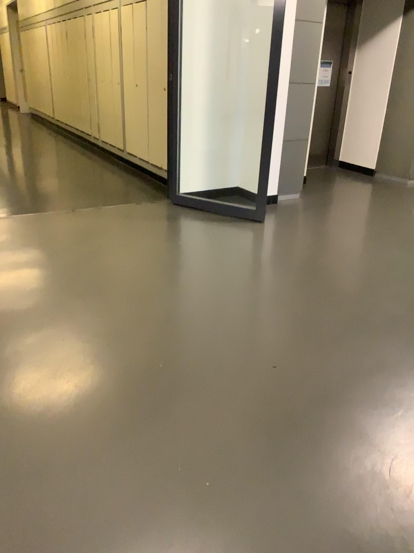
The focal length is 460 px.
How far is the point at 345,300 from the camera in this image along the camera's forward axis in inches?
103

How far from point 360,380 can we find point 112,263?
5.67ft

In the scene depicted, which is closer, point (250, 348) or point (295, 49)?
point (250, 348)

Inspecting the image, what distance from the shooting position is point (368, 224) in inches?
157

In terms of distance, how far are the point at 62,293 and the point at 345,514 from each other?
183 cm

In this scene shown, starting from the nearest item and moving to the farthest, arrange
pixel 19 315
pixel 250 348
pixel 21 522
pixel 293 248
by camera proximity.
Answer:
1. pixel 21 522
2. pixel 250 348
3. pixel 19 315
4. pixel 293 248

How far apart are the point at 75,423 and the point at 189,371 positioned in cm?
53

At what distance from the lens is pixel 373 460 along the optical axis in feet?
5.09

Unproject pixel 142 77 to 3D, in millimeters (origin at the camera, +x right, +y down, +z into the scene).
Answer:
(-683, -2058, 4926)

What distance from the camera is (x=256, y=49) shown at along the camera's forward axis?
4297 millimetres

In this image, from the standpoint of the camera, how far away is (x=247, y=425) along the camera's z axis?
5.55 ft

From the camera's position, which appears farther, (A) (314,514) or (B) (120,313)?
(B) (120,313)

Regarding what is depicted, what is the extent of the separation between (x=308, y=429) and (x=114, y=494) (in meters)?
0.72

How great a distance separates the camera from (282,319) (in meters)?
2.41

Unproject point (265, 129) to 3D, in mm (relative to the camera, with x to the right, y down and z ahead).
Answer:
(543, -1292, 4230)

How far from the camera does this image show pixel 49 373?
193 centimetres

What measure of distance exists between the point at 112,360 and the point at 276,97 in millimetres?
3037

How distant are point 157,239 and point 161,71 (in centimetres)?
218

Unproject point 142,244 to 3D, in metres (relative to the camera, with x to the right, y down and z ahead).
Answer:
(-0.47, -0.19, 3.37)

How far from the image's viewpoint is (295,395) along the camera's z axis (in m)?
1.86

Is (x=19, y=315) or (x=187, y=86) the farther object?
(x=187, y=86)

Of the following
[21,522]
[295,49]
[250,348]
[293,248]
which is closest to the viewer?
[21,522]

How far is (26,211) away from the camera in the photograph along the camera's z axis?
13.1 feet
